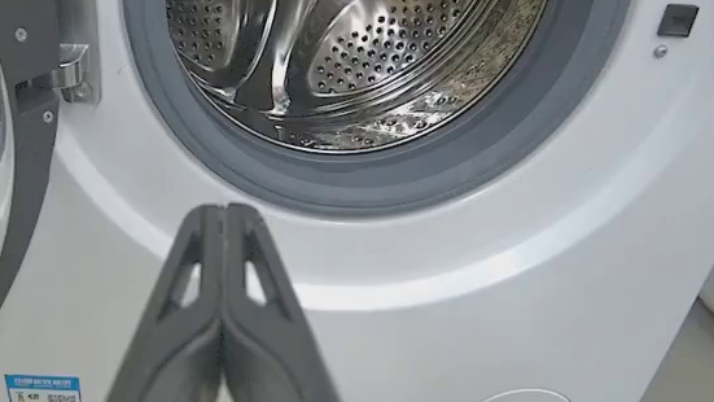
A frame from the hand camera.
- nearest pick (pixel (162, 79), pixel (353, 196)): Pixel (162, 79).
- pixel (622, 260) depth (from camera): 551mm.
- depth difference (pixel (363, 387) farther than pixel (147, 118)): 147mm.
